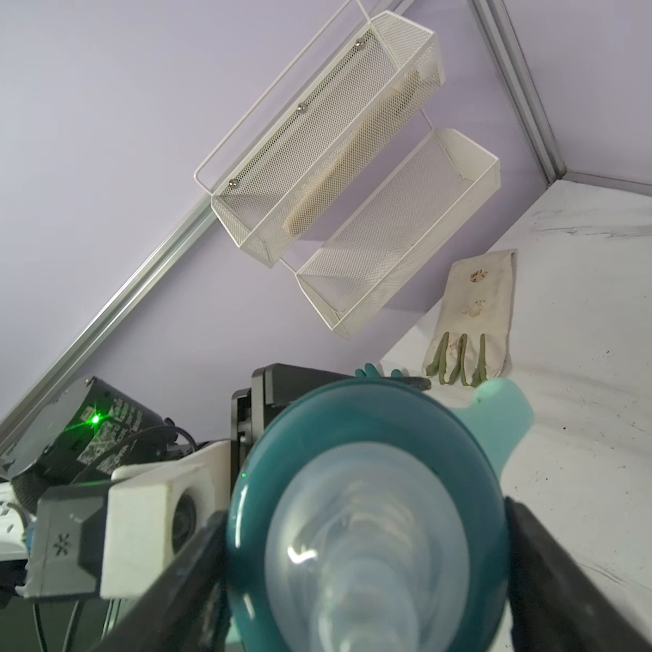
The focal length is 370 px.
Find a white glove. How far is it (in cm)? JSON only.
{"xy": [466, 351], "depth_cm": 58.2}
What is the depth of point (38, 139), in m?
0.462
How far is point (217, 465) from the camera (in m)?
0.169
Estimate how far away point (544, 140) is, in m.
0.671
